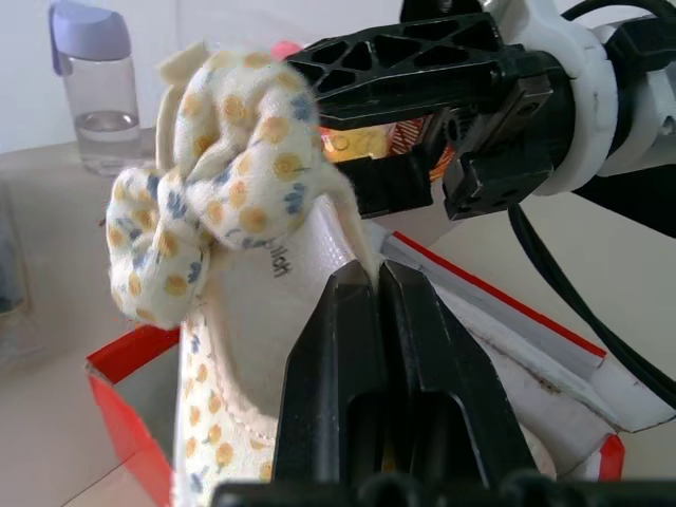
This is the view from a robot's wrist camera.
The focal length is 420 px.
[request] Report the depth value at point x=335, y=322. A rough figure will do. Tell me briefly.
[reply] 3 in.
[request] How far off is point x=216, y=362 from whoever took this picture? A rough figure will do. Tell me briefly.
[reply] Around 4 in.
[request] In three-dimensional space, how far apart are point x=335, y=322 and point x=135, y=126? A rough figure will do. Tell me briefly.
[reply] About 17 in apart.
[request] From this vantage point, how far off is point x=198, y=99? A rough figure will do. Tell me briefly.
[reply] Somewhere near 3 in.
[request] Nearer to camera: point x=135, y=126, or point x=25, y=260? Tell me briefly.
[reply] Closer: point x=25, y=260
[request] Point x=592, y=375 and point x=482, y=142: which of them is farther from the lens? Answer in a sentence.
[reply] Point x=592, y=375, it's more distant.
